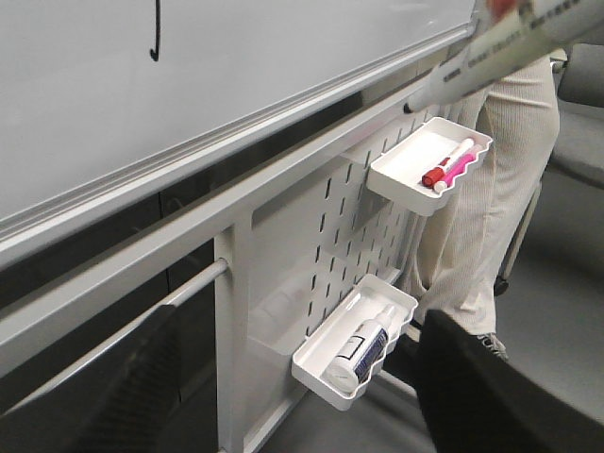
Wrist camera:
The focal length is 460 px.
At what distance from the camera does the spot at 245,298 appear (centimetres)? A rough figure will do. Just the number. 37
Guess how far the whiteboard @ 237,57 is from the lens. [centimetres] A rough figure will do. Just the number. 26
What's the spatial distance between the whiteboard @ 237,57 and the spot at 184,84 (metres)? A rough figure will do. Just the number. 0.04
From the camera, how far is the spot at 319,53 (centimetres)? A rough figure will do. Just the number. 33
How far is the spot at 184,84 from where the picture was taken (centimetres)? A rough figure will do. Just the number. 23
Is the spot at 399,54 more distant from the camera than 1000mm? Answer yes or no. no
